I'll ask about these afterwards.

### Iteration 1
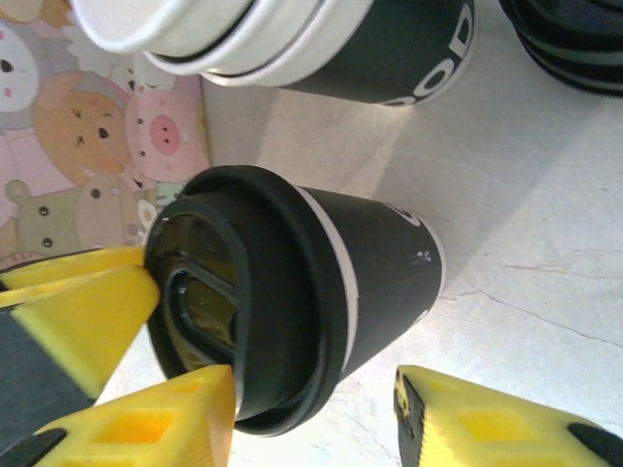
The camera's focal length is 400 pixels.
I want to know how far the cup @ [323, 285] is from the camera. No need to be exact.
4 inches
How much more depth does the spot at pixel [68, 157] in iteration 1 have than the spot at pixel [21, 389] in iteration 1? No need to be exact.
4 inches
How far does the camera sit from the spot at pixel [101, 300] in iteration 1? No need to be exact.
5 inches

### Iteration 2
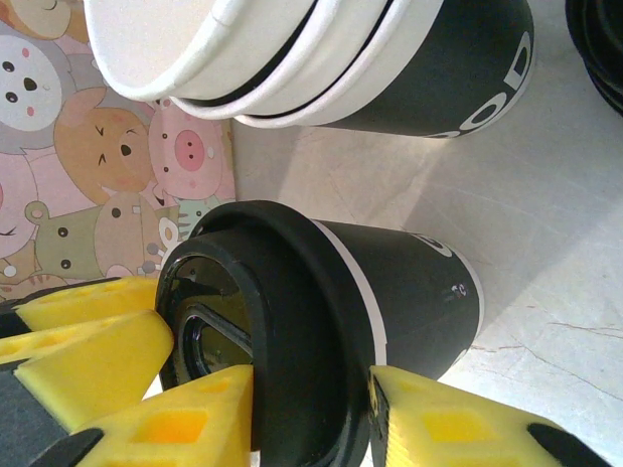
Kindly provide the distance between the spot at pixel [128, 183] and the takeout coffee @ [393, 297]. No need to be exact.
7 inches
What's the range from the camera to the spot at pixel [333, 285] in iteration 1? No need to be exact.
4 inches
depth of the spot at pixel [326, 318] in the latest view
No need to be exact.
4 inches
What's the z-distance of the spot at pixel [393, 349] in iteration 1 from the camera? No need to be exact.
9 inches
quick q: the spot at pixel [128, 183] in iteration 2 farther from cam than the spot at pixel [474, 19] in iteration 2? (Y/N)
Y
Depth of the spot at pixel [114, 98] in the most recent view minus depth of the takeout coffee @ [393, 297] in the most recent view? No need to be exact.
5 inches
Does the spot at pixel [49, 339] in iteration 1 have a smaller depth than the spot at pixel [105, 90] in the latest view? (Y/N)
Y
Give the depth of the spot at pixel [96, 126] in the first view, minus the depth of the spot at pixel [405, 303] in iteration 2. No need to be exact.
5 inches
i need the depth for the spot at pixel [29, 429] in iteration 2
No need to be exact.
4 inches
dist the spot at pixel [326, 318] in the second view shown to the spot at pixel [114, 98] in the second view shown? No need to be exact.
8 inches
